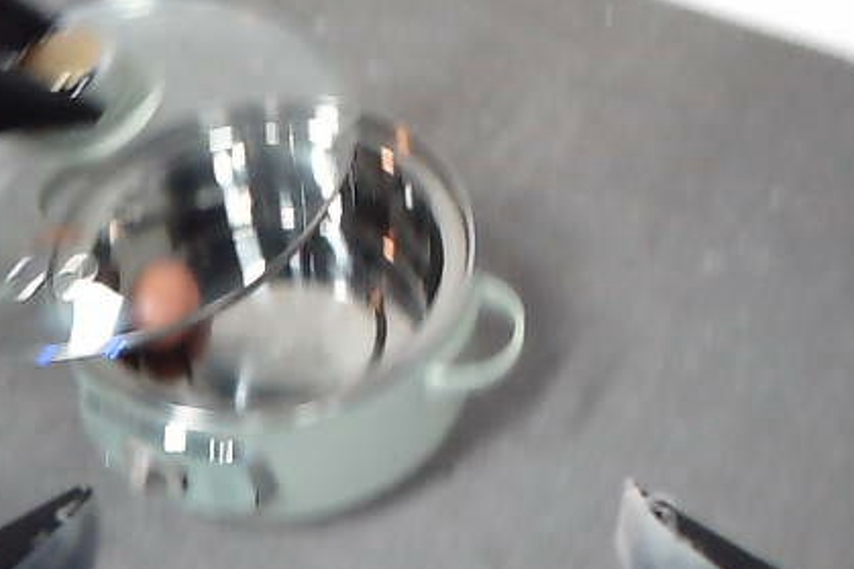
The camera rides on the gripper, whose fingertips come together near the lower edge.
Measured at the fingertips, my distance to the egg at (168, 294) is 44 cm.
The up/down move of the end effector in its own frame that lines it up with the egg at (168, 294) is 10 cm down.
